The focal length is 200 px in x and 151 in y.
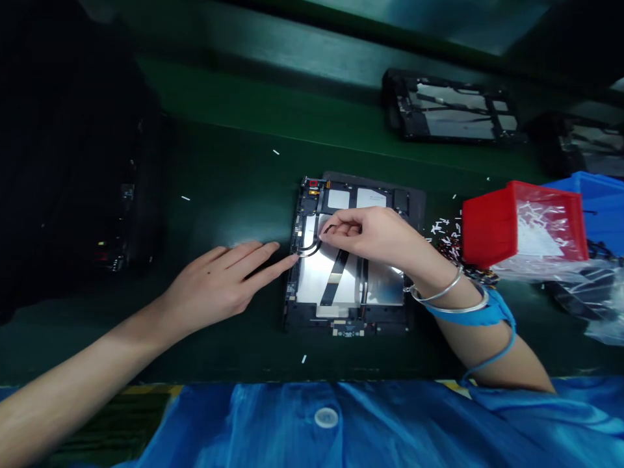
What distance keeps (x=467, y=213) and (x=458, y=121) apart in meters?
0.205

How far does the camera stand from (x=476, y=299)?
18.0 cm

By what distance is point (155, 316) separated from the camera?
0.166 meters

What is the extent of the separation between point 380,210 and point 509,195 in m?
0.182

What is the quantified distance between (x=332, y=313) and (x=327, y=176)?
0.714 ft

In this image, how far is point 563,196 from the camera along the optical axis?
27.3 cm

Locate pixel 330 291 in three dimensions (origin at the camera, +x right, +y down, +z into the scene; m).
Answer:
(0.021, 0.087, 0.234)

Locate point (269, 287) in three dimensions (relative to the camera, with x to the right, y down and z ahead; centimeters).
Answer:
(-4.7, 7.9, 22.1)

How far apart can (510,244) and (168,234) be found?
1.265 ft

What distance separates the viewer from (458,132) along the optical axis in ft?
1.077

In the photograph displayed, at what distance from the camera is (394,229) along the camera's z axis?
0.180 metres

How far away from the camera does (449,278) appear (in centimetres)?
17.2

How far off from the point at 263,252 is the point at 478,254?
278 millimetres

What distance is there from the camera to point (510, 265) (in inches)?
9.82

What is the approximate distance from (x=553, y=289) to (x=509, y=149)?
30.7 cm

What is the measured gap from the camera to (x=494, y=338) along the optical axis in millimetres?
198

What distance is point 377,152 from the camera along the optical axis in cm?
29.4

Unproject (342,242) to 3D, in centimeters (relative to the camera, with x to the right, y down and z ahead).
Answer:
(2.9, 1.1, 19.6)
